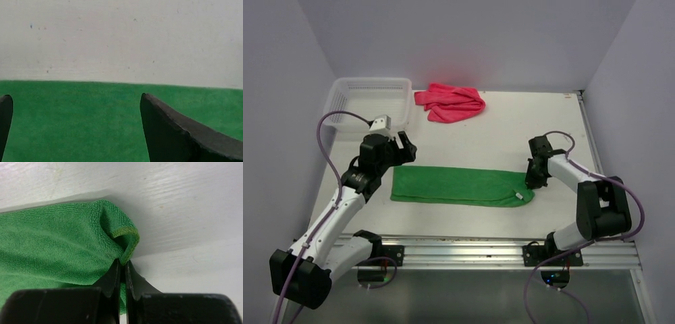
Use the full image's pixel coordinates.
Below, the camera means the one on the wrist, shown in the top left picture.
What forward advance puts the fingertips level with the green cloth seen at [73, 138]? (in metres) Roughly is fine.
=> 0.05 metres ahead.
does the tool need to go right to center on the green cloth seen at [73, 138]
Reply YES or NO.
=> NO
